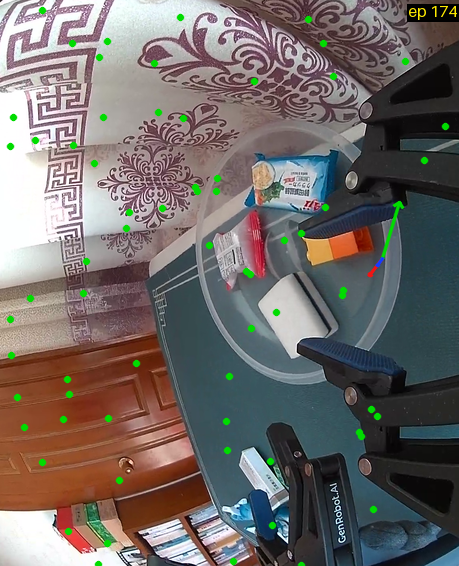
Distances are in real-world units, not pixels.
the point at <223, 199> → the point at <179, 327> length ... 27.4 centimetres.
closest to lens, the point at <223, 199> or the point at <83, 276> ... The point at <223, 199>.
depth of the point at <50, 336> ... 48.2 centimetres.
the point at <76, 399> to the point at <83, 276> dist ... 63.3 centimetres.
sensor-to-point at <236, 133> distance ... 21.1 centimetres.
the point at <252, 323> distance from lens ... 27.2 centimetres.
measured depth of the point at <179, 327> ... 46.1 centimetres.
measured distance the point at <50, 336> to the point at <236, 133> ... 58.9 centimetres.
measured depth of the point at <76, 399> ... 80.5 centimetres.
